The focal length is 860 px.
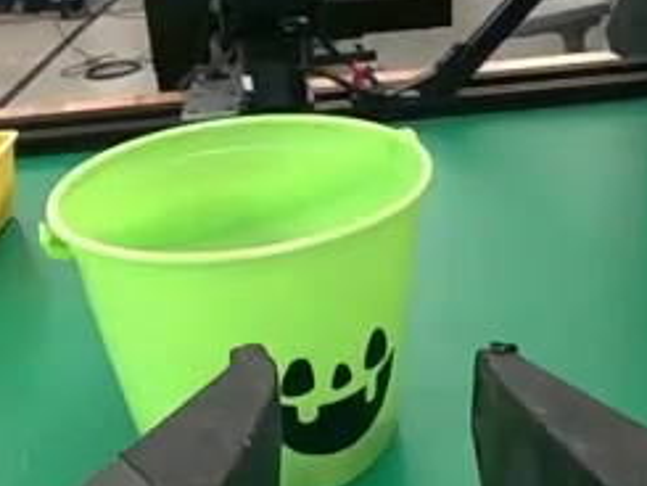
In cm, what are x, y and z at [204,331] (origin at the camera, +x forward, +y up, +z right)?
(28.7, -3.0, -4.0)

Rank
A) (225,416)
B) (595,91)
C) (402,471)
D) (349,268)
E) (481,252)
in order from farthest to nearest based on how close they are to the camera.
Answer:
(595,91), (481,252), (402,471), (349,268), (225,416)

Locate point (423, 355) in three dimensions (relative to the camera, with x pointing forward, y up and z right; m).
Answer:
(0.415, -0.054, 0.048)

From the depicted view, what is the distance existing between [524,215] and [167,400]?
0.311 meters

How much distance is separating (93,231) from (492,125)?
0.438m

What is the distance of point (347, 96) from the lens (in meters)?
0.776

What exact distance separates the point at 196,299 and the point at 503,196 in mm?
347

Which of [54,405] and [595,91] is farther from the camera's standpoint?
[595,91]

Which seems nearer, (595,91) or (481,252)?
(481,252)

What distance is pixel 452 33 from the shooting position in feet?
3.530

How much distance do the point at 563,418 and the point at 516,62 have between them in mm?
770

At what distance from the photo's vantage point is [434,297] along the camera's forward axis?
1.524 ft

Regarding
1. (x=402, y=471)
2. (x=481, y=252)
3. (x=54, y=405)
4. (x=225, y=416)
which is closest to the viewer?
(x=225, y=416)

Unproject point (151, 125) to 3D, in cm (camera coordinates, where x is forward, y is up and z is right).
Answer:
(74.6, 10.3, -15.1)

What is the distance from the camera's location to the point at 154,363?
303 millimetres

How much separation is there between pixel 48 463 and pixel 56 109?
1.710 feet

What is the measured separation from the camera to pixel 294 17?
27.69 inches

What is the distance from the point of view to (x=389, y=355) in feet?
1.081

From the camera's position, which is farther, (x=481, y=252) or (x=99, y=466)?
(x=481, y=252)

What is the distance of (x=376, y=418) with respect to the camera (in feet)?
1.116

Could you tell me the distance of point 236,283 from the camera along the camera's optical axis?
0.900 feet

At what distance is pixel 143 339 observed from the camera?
0.297 meters

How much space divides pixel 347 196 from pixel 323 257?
11.3cm
